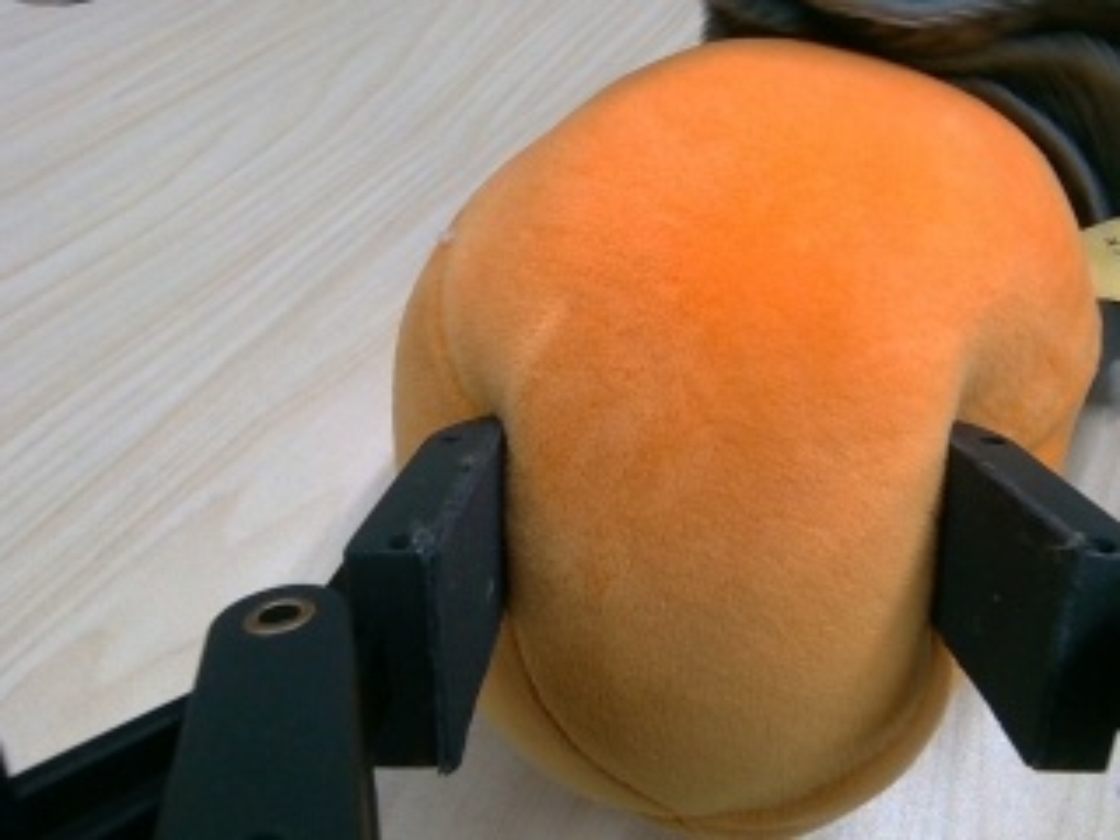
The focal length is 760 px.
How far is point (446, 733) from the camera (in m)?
0.071
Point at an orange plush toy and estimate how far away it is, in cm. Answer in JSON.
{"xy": [754, 281], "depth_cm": 8.7}
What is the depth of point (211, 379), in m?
0.205
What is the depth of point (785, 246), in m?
0.088
